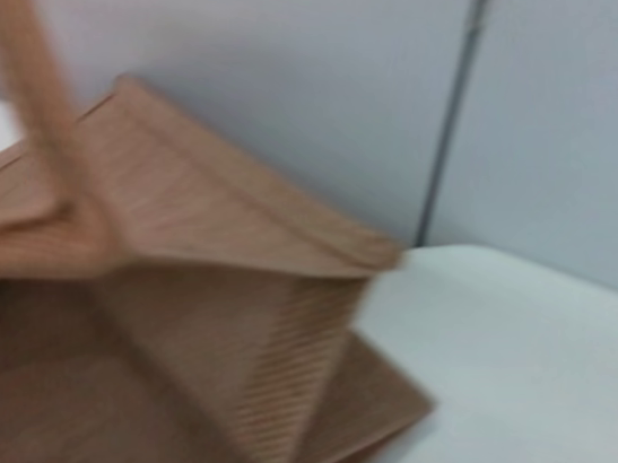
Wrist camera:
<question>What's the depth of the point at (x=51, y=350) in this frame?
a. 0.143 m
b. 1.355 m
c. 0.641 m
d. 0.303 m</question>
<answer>d</answer>
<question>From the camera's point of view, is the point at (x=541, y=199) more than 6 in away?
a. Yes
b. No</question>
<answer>a</answer>
